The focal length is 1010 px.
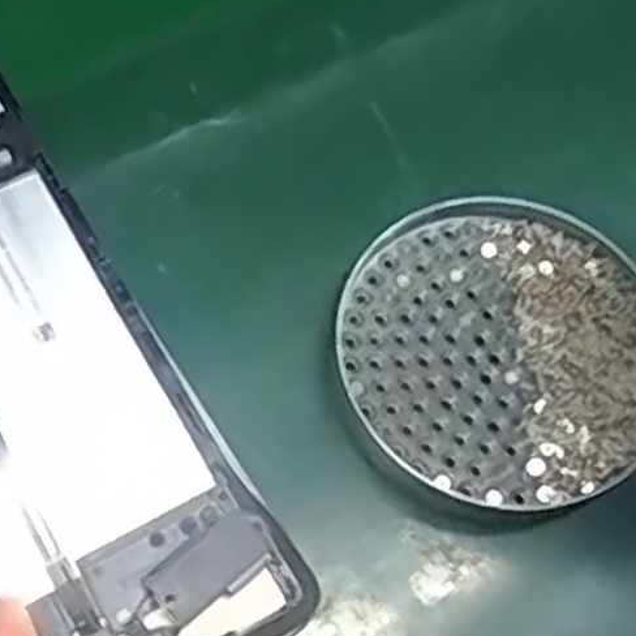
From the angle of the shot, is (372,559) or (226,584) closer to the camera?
(226,584)

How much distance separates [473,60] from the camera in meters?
0.420

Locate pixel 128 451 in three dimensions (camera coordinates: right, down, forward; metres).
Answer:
(-0.061, 0.043, 0.320)

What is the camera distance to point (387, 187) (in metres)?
0.410

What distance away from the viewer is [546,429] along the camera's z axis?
357 mm

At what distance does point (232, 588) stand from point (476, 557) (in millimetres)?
90

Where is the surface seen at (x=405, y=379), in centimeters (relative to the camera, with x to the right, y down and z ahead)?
(3.0, 2.2, 36.1)

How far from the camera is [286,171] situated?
0.403m

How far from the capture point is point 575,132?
1.388ft

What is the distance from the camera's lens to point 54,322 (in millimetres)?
334

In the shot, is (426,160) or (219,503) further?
(426,160)

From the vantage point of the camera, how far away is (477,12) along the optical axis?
42.6 centimetres

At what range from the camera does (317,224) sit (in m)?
0.400

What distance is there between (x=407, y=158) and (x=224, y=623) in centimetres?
20.2

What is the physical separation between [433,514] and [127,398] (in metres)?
0.112

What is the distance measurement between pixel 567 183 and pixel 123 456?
20.5cm

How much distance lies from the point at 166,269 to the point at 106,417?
7.4 centimetres

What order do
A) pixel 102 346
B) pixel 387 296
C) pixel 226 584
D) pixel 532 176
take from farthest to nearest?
pixel 532 176 → pixel 387 296 → pixel 102 346 → pixel 226 584

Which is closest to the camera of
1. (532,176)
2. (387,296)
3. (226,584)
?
(226,584)

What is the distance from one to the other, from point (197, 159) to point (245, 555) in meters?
0.164

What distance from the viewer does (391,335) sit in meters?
0.366

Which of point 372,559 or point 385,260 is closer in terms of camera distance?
point 372,559

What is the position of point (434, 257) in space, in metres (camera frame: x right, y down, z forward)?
(0.042, -0.022, 0.382)
